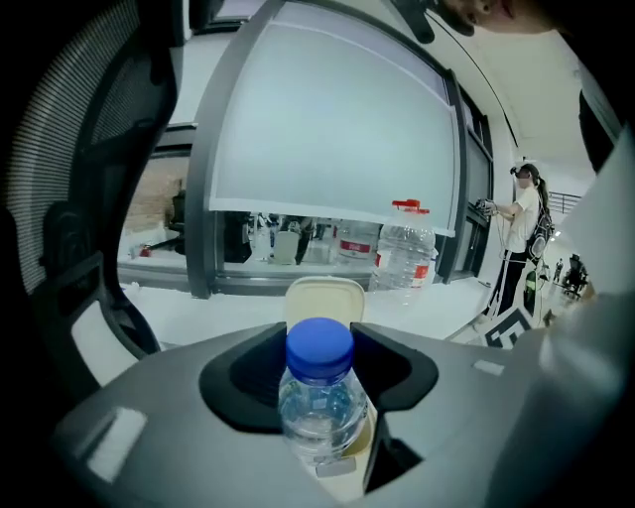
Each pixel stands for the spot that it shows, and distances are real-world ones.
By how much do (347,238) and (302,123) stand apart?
0.686m

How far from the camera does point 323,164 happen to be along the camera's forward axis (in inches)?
24.99

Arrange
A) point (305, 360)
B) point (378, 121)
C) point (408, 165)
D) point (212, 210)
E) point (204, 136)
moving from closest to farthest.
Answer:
point (305, 360), point (204, 136), point (212, 210), point (378, 121), point (408, 165)

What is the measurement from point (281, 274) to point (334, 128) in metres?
0.783

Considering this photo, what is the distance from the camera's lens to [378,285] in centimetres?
66.5

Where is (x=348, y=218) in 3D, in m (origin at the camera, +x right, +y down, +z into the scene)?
(0.157, -0.166, 0.733)

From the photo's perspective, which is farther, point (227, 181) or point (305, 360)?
point (227, 181)

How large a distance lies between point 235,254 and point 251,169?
707 millimetres

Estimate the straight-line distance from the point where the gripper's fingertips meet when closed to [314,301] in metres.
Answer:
0.216

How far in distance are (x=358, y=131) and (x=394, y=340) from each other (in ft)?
2.927

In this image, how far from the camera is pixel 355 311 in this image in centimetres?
33.1

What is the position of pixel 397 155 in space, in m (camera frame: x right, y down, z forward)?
(0.469, -0.567, 0.728)

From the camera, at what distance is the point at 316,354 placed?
2.90 inches

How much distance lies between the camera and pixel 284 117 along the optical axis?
530mm

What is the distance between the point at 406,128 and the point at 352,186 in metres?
0.592

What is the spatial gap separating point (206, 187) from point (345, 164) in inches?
24.08

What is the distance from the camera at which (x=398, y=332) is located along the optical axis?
6.9 cm

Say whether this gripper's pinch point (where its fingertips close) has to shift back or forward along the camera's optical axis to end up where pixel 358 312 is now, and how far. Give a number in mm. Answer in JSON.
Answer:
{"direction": "forward", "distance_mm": 219}

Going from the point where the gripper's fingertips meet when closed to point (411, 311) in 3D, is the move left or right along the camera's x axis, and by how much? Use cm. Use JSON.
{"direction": "right", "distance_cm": 45.1}

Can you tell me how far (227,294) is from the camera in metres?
0.579

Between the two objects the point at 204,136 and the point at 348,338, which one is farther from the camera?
the point at 204,136

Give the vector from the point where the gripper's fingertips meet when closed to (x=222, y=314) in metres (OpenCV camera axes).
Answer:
(-0.344, 0.169, 0.348)

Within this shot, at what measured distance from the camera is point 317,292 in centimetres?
31.6

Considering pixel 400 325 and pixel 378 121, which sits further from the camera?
pixel 378 121

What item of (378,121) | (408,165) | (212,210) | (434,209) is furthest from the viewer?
(434,209)

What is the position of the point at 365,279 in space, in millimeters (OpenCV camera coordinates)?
(284, 163, 852)

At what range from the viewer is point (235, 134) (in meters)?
0.495
